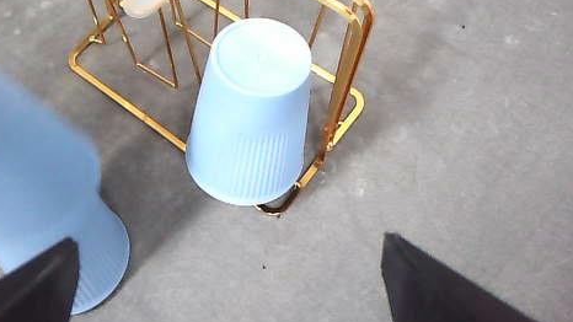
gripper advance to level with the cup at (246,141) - 18.2 centimetres
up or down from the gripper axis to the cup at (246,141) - down
